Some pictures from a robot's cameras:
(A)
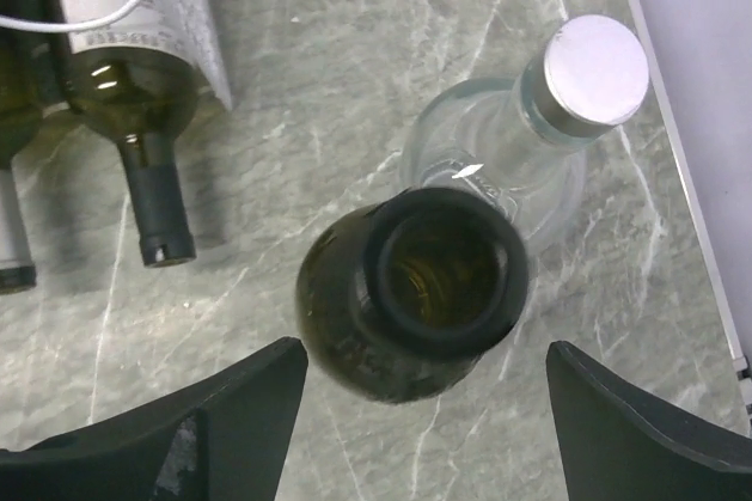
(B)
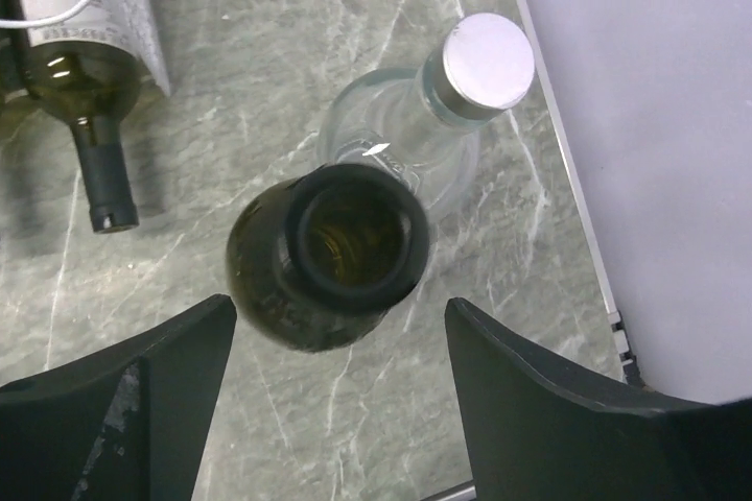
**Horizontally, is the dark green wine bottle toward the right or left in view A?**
left

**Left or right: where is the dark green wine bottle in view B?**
left

